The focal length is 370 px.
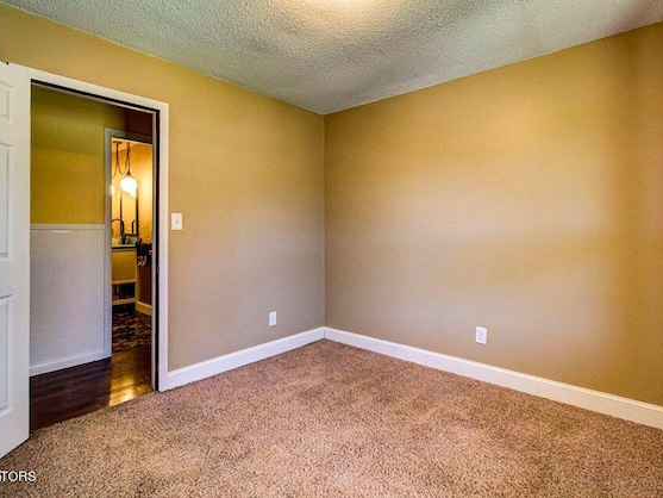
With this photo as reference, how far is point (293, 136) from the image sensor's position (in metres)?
3.71

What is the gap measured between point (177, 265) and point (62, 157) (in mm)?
1488

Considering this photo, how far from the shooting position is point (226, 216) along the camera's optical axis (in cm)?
312

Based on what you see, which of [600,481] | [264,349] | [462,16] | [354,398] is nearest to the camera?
[600,481]

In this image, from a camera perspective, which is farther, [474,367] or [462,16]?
[474,367]

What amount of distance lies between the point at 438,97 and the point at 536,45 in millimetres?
797

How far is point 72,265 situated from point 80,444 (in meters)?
1.74

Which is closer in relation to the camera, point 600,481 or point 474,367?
point 600,481

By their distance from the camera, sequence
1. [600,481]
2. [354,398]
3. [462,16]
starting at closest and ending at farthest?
1. [600,481]
2. [462,16]
3. [354,398]

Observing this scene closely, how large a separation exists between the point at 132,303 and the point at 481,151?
5073 mm

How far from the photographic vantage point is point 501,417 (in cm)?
240

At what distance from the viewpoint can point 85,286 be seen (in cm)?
321

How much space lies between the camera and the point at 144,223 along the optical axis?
20.3 feet

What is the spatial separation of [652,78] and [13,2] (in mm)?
3710

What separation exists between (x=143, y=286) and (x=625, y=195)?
18.3 ft

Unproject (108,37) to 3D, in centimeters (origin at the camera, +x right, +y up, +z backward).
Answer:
(-143, 136, -232)

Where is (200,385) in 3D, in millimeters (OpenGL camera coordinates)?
(-1002, -1040, -2785)

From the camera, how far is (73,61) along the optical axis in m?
2.21

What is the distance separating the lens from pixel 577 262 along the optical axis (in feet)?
8.55

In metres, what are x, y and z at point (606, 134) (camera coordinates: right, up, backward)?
(1.77, 0.74, -2.48)

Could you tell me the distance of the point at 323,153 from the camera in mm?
4067

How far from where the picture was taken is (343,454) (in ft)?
6.45
